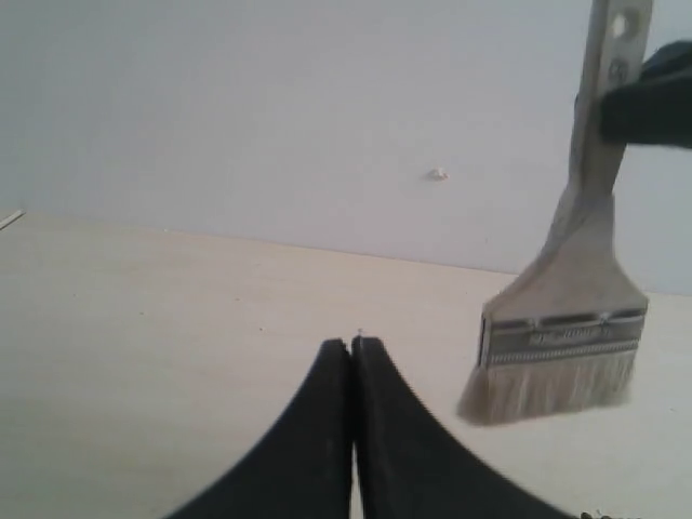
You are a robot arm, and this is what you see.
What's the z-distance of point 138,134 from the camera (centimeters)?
61.4cm

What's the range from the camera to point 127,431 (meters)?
0.375m

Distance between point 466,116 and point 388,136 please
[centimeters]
9.0cm

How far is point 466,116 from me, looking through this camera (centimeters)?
60.3cm

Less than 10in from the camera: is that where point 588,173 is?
Yes

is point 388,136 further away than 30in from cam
No

